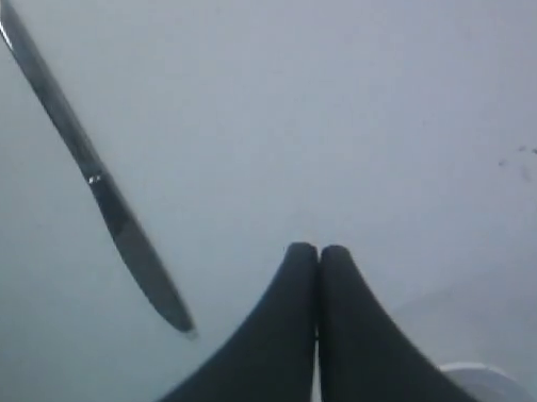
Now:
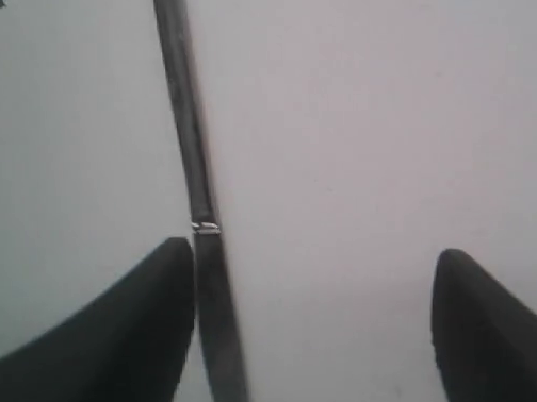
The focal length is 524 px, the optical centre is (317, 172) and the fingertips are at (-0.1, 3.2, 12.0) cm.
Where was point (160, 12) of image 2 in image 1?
[10, 39]
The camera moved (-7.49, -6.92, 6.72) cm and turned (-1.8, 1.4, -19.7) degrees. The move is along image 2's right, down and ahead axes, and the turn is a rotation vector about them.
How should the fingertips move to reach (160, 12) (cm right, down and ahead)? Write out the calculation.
Match in image 1: (10, 39)
Lens distortion: small
Without the rotation = (10, 39) rotated by (1.8, -1.4, 19.7) degrees = (57, -81)
Parallax in x = 57 - 160 = -103 px
Pixels from centre = 57 - 317 = -260 px
Depth = (focal length · move right - pixels from centre · move ahead) / parallax = (524 · (-7.49) - (-260) · 6.72) / (-103) = (-3924.76 - (-1747.2)) / (-103) = -2177.56 / (-103) = 21.1 cm
Right of the camera = (x - centre x) · depth / focal length = (160 - 317) · 21.1 / 524 = -6.3 cm
Down from the camera = (y - centre y) · depth / focal length = (12 - 172) · 21.1 / 524 = -6.4 cm
Offset = (right, down, depth) - fingertips = (-6.3, -6.4, 21.1) - (-0.1, 3.2, 12.0) = (-6.2, -9.6, 9.1) cm
Would the fingertips close on that exact spot? no
